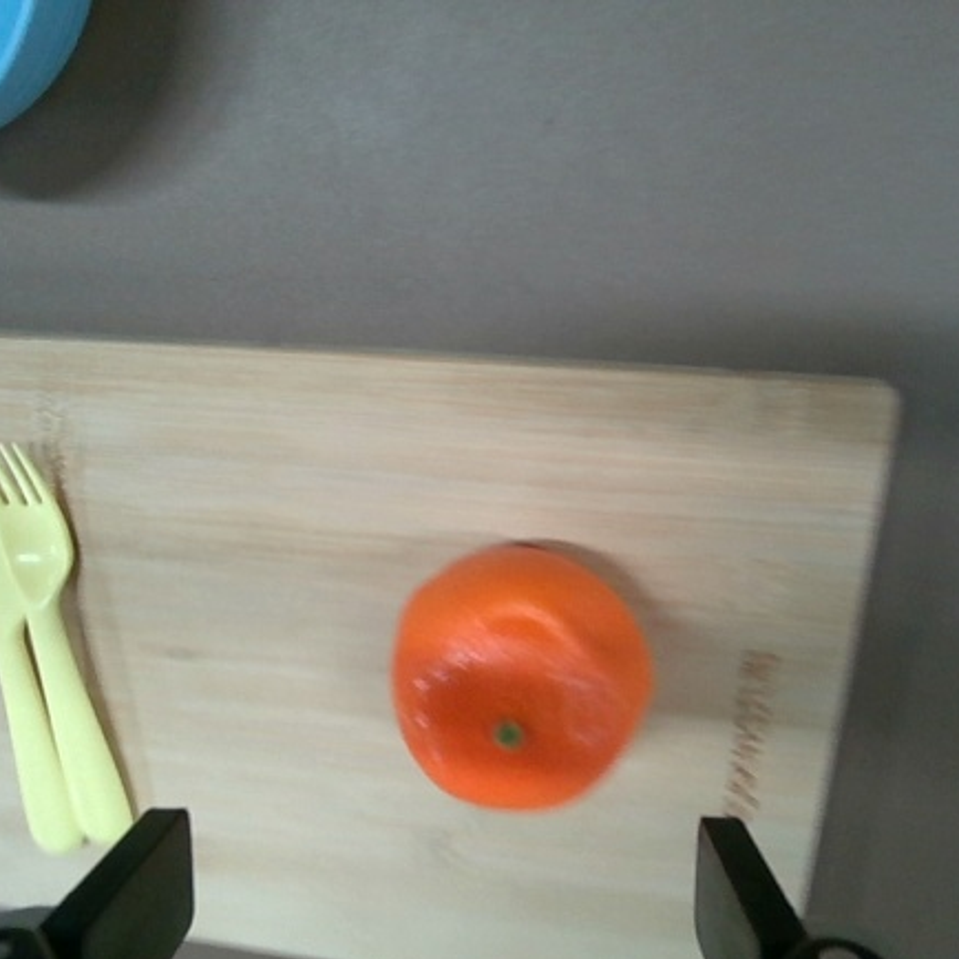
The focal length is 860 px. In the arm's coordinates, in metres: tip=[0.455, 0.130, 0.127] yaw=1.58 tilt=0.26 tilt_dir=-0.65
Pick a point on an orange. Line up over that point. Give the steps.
Orange: pixel (524, 672)
Spot straight below the gripper: (501, 700)
Gap right in the picture ~ 0.006 m
Gap up in the picture ~ 0.008 m
Picture right, in the arm's axes = (cos(yaw), sin(yaw)) = (cos(1.58), sin(1.58)) = (-0.009, 1.000)
Picture up, in the arm's axes = (-sin(yaw), cos(yaw)) = (-1.000, -0.009)
Move = gap right * picture right + gap up * picture up = 0.006 * (-0.009, 1.000) + 0.008 * (-1.000, -0.009) = (-0.008, 0.006) m
Goal = tip + move = (0.455, 0.130) + (-0.008, 0.006) = (0.447, 0.136) m
Length of the move = sqrt((-0.008)**2 + 0.006**2) = 0.010 m
Lined up before the move (within 0.02 m)? 0.010 < 0.02, so yes
